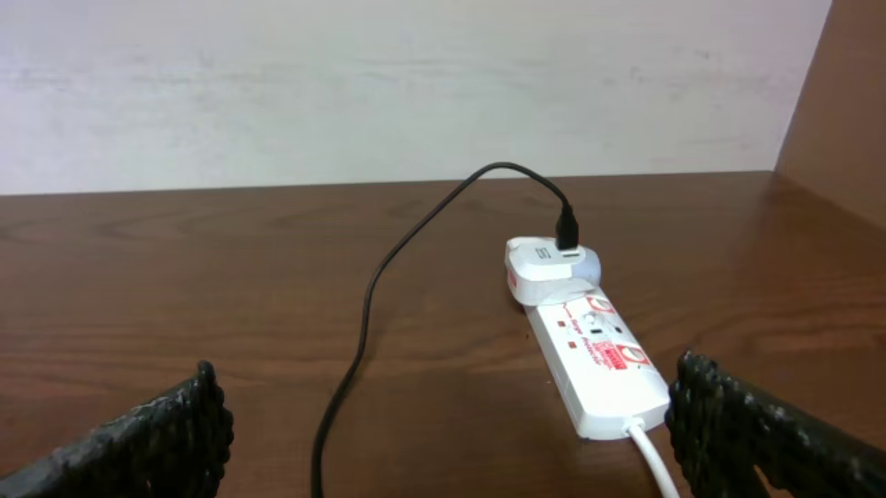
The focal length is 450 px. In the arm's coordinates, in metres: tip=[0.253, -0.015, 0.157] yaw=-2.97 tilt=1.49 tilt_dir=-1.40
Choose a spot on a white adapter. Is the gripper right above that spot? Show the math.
White adapter: at (546, 267)
Going straight down, the gripper lands: below the image
Gap right in the image ≈ 0.079 m
Gap up in the image ≈ 0.227 m
Image right, in the arm's axes = (cos(yaw), sin(yaw)) = (cos(-2.97), sin(-2.97)) = (-0.985, -0.171)
Image up, in the arm's axes = (-sin(yaw), cos(yaw)) = (0.171, -0.985)
Move = gap right * image right + gap up * image up = 0.079 * (-0.985, -0.171) + 0.227 * (0.171, -0.985) = (-0.039, -0.237) m
New position = tip + move = (0.253, -0.015) + (-0.039, -0.237) = (0.214, -0.252) m
Length of the move = sqrt((-0.039)^2 + (-0.237)^2) = 0.240 m
Lined up (within 0.02 m)? 0.240 >= 0.02, so no
